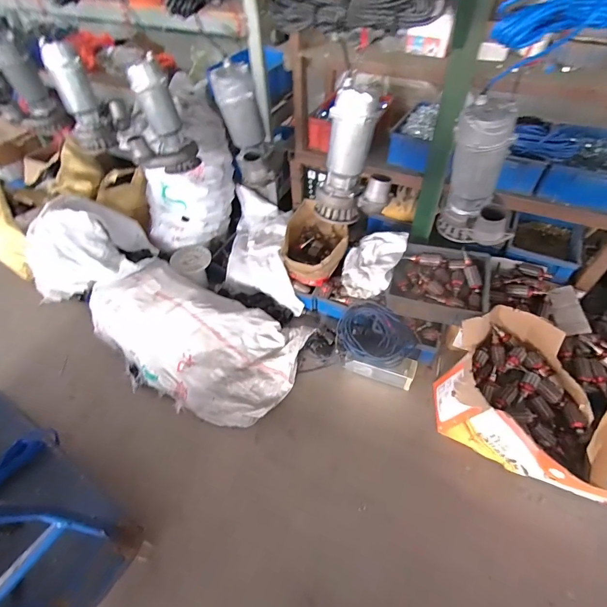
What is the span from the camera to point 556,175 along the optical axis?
1414mm

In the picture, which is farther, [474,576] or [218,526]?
[218,526]

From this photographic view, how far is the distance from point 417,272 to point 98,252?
1.45m

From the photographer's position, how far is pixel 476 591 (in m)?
1.12

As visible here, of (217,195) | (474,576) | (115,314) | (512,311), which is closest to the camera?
(474,576)

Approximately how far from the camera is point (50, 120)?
1.84 meters

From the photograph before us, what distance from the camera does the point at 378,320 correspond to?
5.446 feet

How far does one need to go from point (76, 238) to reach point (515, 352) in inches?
74.38

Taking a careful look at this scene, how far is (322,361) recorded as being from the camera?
172.7cm

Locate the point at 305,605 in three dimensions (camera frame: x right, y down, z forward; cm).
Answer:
(0.5, 95.6, 114.7)

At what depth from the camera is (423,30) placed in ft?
4.44

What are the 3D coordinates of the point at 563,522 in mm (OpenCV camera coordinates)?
(888, 746, 1237)

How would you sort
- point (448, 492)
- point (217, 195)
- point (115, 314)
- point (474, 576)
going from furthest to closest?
point (217, 195), point (115, 314), point (448, 492), point (474, 576)

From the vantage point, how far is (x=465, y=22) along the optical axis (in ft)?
3.63

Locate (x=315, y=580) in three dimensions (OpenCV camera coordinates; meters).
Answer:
(0.040, 0.900, 1.180)

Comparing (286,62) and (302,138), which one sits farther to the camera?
(302,138)

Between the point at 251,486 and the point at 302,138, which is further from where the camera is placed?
the point at 302,138

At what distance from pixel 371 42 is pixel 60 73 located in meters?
1.22

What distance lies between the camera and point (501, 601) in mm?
1096

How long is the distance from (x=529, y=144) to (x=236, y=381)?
154.6 centimetres

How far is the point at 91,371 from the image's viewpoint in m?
1.79

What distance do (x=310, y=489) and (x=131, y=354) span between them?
96.0 centimetres

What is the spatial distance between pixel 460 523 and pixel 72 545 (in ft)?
3.94
